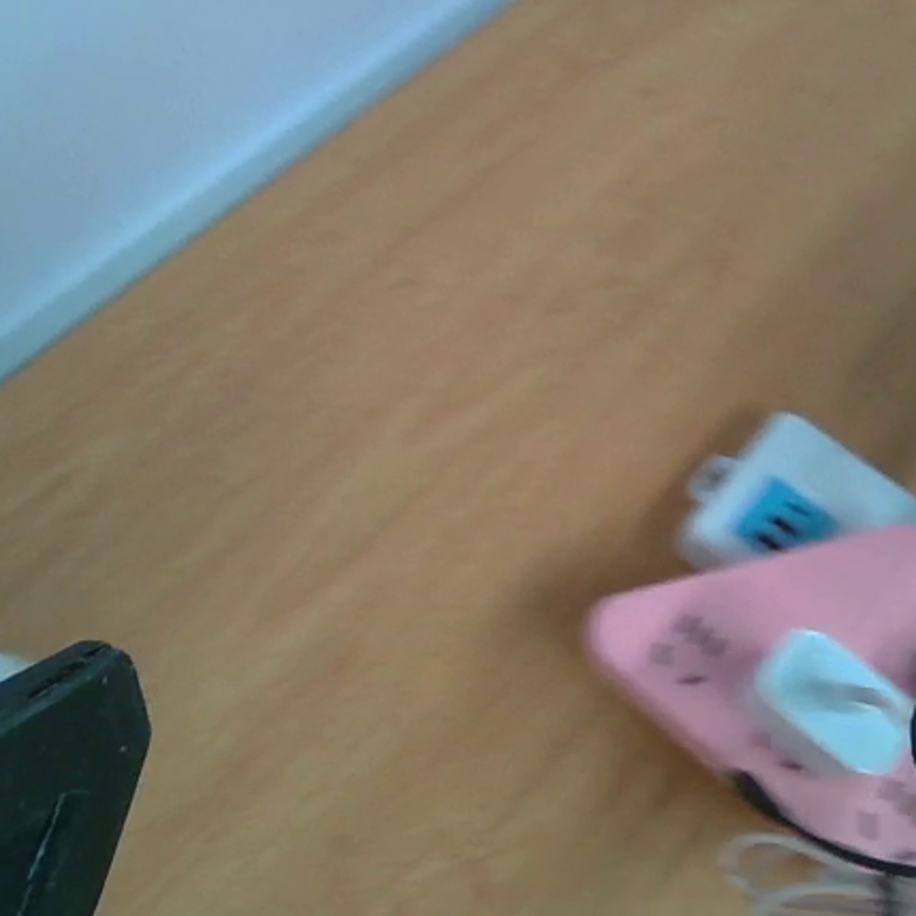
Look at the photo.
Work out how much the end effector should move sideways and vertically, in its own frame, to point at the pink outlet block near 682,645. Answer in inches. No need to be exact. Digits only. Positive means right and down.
[2, 5]
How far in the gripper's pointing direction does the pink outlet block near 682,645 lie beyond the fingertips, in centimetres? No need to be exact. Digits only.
16
